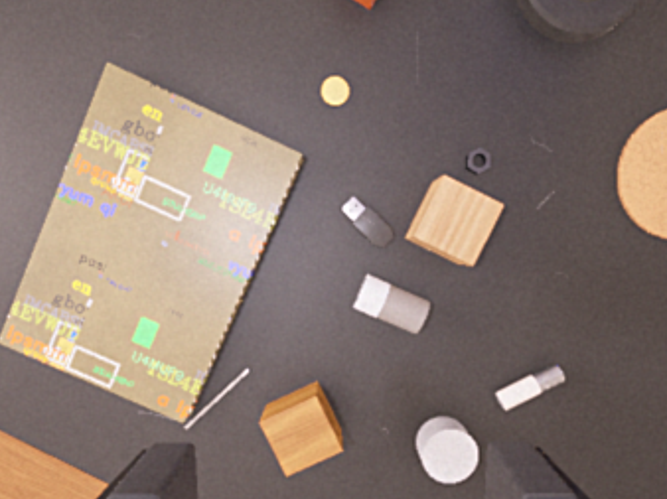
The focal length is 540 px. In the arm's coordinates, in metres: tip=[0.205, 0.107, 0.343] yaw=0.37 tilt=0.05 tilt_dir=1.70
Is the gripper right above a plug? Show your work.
Plug: pixel (370, 223)
Spot straight below the gripper: (335, 312)
Gap right in the picture ≈ 0.026 m
Gap up in the picture ≈ 0.066 m
Picture right, in the arm's axes = (cos(yaw), sin(yaw)) = (cos(0.37), sin(0.37)) = (0.932, 0.362)
Picture up, in the arm's axes = (-sin(yaw), cos(yaw)) = (-0.362, 0.932)
Move = gap right * picture right + gap up * picture up = 0.026 * (0.932, 0.362) + 0.066 * (-0.362, 0.932) = (0.000, 0.071) m
New position = tip + move = (0.205, 0.107) + (0.000, 0.071) = (0.205, 0.178) m
Length of the move = sqrt(0.000^2 + 0.071^2) = 0.071 m
Lined up (within 0.02 m)? 0.071 >= 0.02, so no
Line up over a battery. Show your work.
Battery: pixel (391, 304)
Spot straight below the gripper: (335, 312)
Gap right in the picture ≈ 0.040 m
Gap up in the picture ≈ 0.008 m
Picture right, in the arm's axes = (cos(yaw), sin(yaw)) = (cos(0.37), sin(0.37)) = (0.932, 0.362)
Picture up, in the arm's axes = (-sin(yaw), cos(yaw)) = (-0.362, 0.932)
Move = gap right * picture right + gap up * picture up = 0.040 * (0.932, 0.362) + 0.008 * (-0.362, 0.932) = (0.034, 0.022) m
New position = tip + move = (0.205, 0.107) + (0.034, 0.022) = (0.239, 0.129) m
Length of the move = sqrt(0.034^2 + 0.022^2) = 0.040 m
Lined up before moving (within 0.02 m)? 0.040 >= 0.02, so no
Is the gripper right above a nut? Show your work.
Nut: pixel (484, 156)
Spot straight below the gripper: (335, 312)
Gap right in the picture ≈ 0.108 m
Gap up in the picture ≈ 0.113 m
Picture right, in the arm's axes = (cos(yaw), sin(yaw)) = (cos(0.37), sin(0.37)) = (0.932, 0.362)
Picture up, in the arm's axes = (-sin(yaw), cos(yaw)) = (-0.362, 0.932)
Move = gap right * picture right + gap up * picture up = 0.108 * (0.932, 0.362) + 0.113 * (-0.362, 0.932) = (0.060, 0.144) m
New position = tip + move = (0.205, 0.107) + (0.060, 0.144) = (0.265, 0.251) m
Length of the move = sqrt(0.060^2 + 0.144^2) = 0.156 m
Lined up (within 0.02 m)? 0.156 >= 0.02, so no
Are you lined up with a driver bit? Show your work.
Driver bit: pixel (218, 399)
Spot straight below the gripper: (335, 312)
Gap right in the picture ≈ -0.092 m
Gap up in the picture ≈ -0.065 m
Picture right, in the arm's axes = (cos(yaw), sin(yaw)) = (cos(0.37), sin(0.37)) = (0.932, 0.362)
Picture up, in the arm's axes = (-sin(yaw), cos(yaw)) = (-0.362, 0.932)
Move = gap right * picture right + gap up * picture up = -0.092 * (0.932, 0.362) + (-0.065) * (-0.362, 0.932) = (-0.062, -0.094) m
New position = tip + move = (0.205, 0.107) + (-0.062, -0.094) = (0.143, 0.013) m
Length of the move = sqrt((-0.062)^2 + (-0.094)^2) = 0.113 m
Lined up (within 0.02 m)? 0.113 >= 0.02, so no
